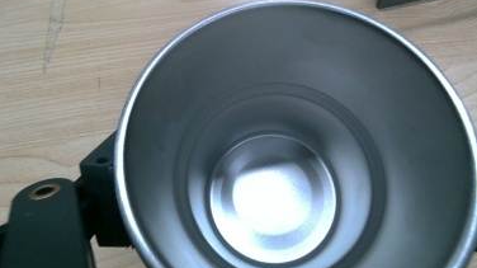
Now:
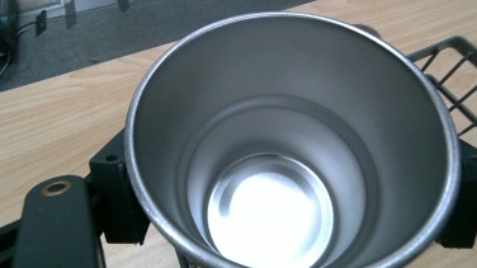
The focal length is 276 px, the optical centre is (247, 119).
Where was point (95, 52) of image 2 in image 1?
out of view
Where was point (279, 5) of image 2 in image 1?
out of view
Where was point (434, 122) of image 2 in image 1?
on the gripper
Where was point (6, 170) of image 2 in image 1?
out of view
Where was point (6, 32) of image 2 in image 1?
out of view
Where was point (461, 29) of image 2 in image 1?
out of view
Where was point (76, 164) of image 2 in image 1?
out of view
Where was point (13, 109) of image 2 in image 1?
out of view
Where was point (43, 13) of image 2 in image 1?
out of view
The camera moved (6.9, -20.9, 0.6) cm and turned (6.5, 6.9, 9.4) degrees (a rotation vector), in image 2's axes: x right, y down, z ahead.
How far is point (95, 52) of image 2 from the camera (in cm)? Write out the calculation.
Match in image 1: out of view, so can't triangulate
Depth by eye ≈ 118.4 cm
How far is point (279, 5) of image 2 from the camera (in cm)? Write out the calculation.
Match in image 1: out of view, so can't triangulate
Depth by eye ≈ 132.9 cm
